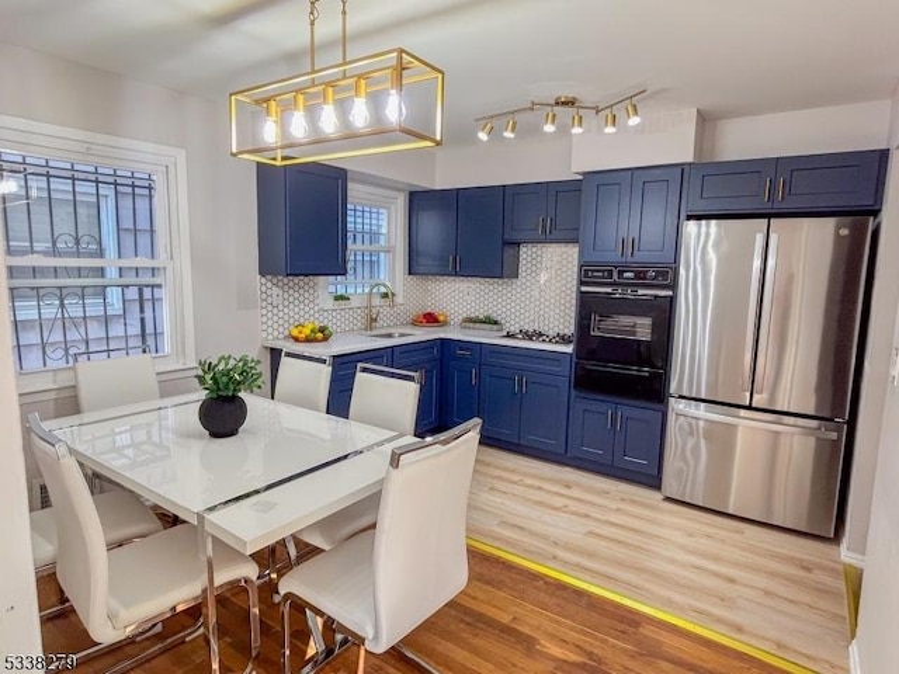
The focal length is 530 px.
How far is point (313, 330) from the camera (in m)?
3.83
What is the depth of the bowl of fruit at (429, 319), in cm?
500.0
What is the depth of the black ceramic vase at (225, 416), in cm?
215.2
